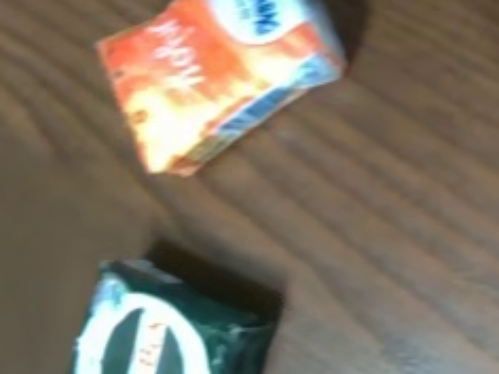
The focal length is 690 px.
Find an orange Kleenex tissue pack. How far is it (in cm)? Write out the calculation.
Pixel: (212, 66)
Edge pixels: (178, 0), (259, 124)
Span in the image = sqrt((259 - 178)^2 + (124 - 0)^2) = 148 px
True span ≈ 4.7 cm
Distance from the camera = focal length * true span / span in the image = 690 * 4.7 / 148 = 21.9 cm
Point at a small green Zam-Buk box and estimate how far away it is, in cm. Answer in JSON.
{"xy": [170, 360], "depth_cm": 23.1}
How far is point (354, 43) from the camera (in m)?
0.23
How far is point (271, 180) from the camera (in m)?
0.24
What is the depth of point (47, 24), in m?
0.29
